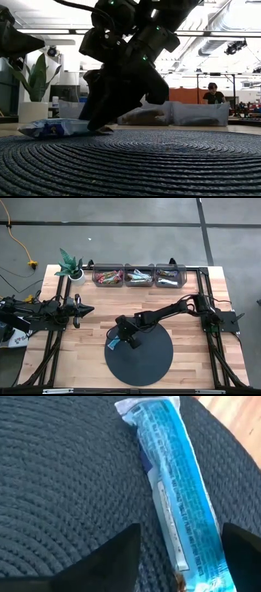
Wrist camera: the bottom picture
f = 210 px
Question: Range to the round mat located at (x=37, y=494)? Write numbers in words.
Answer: Five inches

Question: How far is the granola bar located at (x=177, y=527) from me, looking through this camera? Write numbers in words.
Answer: Four inches

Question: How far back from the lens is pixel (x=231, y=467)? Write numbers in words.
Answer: Five inches

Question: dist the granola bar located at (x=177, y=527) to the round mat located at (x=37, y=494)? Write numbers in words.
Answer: Three inches

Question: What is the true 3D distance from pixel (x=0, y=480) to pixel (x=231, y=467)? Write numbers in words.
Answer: Five inches

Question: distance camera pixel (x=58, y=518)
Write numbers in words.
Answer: Five inches

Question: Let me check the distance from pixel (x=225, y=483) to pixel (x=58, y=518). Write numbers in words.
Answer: Four inches

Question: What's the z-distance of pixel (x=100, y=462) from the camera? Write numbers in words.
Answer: Five inches

